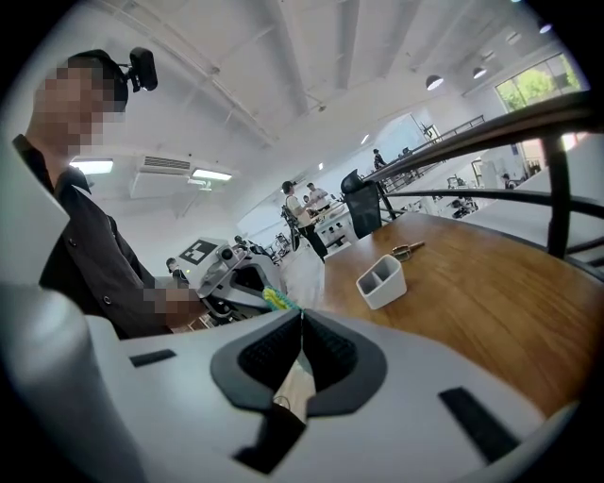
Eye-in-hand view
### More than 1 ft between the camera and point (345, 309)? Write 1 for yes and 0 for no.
1

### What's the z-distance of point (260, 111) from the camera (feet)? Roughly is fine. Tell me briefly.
Around 8 ft.

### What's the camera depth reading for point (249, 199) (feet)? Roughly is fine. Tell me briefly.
Somewhere near 15 ft.

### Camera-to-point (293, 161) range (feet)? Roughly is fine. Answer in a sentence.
I'd estimate 13 ft.

